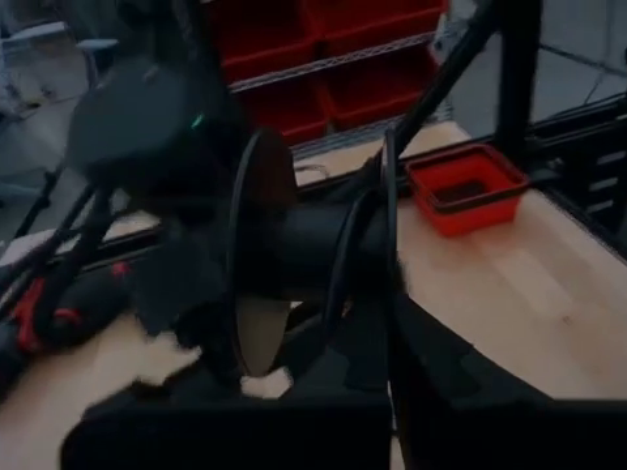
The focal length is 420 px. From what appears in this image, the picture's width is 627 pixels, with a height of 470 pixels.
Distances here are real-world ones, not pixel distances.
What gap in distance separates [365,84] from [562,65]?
1.740m

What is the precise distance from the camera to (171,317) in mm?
178

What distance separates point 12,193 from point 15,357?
2.757 m

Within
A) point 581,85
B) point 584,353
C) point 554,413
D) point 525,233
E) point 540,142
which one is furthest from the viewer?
point 581,85

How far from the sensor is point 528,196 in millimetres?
515

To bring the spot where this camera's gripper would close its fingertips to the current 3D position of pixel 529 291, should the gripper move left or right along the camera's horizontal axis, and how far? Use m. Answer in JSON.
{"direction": "right", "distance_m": 0.194}

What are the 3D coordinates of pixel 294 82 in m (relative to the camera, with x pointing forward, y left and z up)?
(1.847, 0.078, 0.658)

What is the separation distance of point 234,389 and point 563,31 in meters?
3.881

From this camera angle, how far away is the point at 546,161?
55.7 cm

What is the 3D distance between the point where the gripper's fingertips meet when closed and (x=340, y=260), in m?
0.018

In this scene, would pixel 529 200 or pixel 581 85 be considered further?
pixel 581 85

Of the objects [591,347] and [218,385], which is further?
[591,347]

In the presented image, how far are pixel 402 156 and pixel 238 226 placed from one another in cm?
56.3

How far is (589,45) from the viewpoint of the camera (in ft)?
9.274

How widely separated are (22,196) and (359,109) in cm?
216.6

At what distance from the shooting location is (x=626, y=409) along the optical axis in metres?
0.034

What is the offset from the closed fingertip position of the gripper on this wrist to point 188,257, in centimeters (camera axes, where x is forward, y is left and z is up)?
(7.6, 7.2, 1.0)

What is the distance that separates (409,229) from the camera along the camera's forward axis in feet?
1.694

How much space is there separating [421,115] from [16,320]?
1.645 feet

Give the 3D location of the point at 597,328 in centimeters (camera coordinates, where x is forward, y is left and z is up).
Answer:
(35.0, -25.1, -8.3)

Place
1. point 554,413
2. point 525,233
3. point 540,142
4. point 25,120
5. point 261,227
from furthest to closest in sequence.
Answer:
point 25,120 → point 540,142 → point 525,233 → point 261,227 → point 554,413

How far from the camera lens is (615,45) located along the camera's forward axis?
2.742 m

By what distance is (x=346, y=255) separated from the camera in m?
0.111

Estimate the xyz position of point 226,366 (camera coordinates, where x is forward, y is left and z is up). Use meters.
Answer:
(0.217, 0.043, -0.067)

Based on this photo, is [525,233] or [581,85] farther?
[581,85]

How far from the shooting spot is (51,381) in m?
0.446

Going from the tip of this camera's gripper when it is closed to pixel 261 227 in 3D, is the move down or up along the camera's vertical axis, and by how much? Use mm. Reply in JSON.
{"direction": "up", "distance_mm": 22}
